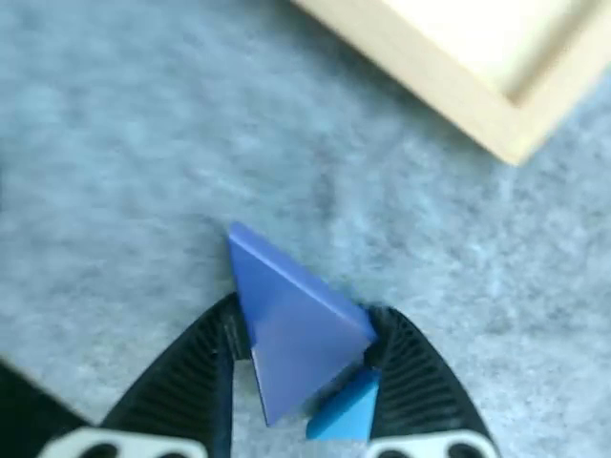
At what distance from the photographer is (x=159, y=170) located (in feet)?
0.332

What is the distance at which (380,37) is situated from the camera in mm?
80

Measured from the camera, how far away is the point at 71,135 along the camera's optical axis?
0.322 feet

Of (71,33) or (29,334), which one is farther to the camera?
(29,334)

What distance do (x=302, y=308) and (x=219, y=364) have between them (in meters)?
0.023

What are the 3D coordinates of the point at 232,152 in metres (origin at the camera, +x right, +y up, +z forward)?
(-0.019, 0.018, 0.099)

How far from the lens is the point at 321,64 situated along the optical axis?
9.1cm

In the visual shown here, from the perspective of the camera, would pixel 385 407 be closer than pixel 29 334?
Yes

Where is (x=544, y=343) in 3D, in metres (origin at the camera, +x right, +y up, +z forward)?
(0.064, -0.032, 0.121)

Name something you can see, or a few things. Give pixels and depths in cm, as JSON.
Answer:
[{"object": "blue triangle", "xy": [295, 321], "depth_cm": 10.5}]

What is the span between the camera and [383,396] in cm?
8.8

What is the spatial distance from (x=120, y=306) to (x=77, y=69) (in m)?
0.061

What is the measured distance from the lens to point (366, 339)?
0.346ft

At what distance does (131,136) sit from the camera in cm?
9.8

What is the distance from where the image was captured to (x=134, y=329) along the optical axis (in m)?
0.121

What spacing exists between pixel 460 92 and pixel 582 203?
0.147ft

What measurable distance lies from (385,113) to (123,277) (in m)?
0.078

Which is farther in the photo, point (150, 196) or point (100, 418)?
point (100, 418)
